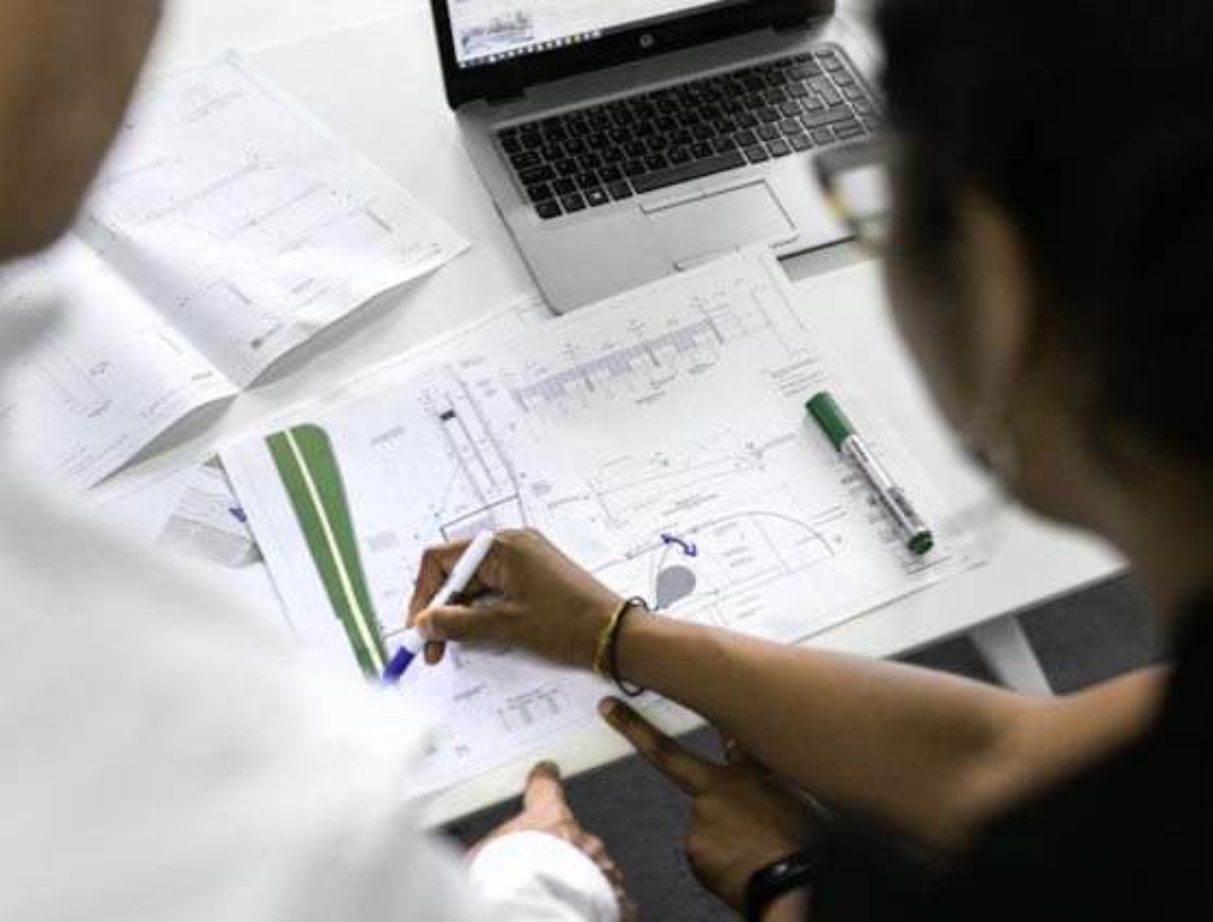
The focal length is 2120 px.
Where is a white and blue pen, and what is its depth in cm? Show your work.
Position in the image: (440, 599)
Opposite edges: (383, 683), (490, 531)
Apparent span = sqrt((490 - 383)^2 + (683 - 531)^2) = 186 px
Real span: about 12.0 cm
Distance = focal length * real span / apparent span = 2120 * 12.0 / 186 = 136.8 cm
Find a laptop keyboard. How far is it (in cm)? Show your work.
Position in the image: (688, 129)
Opposite edges: (518, 172), (866, 90)
Apparent span = sqrt((866 - 518)^2 + (172 - 90)^2) = 358 px
Real span: about 27.5 cm
Distance = focal length * real span / apparent span = 2120 * 27.5 / 358 = 162.8 cm
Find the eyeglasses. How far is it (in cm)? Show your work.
Position in the image: (859, 188)
Opposite edges: (846, 144), (877, 251)
Apparent span = sqrt((877 - 846)^2 + (251 - 144)^2) = 111 px
Real span: about 6.0 cm
Distance = focal length * real span / apparent span = 2120 * 6.0 / 111 = 114.6 cm
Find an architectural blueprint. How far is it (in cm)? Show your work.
Position in the image: (594, 477)
Opposite edges: (261, 542), (894, 444)
Apparent span = sqrt((894 - 261)^2 + (542 - 444)^2) = 641 px
Real span: about 43.2 cm
Distance = focal length * real span / apparent span = 2120 * 43.2 / 641 = 142.9 cm
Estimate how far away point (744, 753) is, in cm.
137.6
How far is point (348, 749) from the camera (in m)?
0.966
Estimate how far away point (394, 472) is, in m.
1.438
